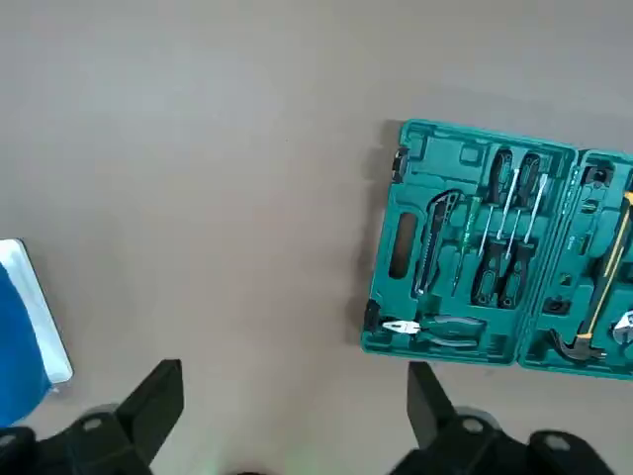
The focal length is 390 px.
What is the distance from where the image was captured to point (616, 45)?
0.53 meters

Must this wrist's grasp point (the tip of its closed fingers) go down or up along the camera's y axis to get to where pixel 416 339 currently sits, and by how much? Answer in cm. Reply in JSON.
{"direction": "down", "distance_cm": 10.4}

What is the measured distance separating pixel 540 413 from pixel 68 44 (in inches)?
37.00

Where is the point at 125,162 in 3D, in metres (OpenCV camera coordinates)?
(-0.274, -0.114, 0.542)

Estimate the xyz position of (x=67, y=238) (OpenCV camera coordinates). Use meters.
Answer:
(-0.373, -0.006, 0.567)

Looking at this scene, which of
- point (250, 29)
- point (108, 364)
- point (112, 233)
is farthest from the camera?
point (108, 364)

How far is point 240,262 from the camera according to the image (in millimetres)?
587

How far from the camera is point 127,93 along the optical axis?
1.702 ft

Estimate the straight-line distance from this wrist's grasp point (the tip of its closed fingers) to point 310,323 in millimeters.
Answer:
469

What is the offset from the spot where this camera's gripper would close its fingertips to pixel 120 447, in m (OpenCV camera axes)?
(-0.034, -0.006, -0.074)

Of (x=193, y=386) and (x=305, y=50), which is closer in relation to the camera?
(x=305, y=50)

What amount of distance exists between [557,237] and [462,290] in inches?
6.21

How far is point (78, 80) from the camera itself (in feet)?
1.68

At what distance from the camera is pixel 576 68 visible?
1.752ft

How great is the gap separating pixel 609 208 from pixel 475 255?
0.21m

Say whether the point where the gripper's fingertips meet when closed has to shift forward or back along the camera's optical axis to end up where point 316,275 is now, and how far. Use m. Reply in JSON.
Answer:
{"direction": "forward", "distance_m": 0.442}

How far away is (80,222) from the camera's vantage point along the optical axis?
22.09 inches

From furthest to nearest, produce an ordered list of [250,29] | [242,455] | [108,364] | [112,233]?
[242,455]
[108,364]
[112,233]
[250,29]

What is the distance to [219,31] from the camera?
0.50 meters

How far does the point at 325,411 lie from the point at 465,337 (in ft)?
0.88

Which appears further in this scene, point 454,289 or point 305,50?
point 454,289

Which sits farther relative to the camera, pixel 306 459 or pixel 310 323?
pixel 306 459

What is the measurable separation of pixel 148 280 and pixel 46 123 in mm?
258

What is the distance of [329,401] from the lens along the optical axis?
658 mm

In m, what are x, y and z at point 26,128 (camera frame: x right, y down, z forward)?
(-0.403, -0.158, 0.524)

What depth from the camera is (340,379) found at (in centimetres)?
64.8

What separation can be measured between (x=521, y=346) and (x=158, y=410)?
624 millimetres
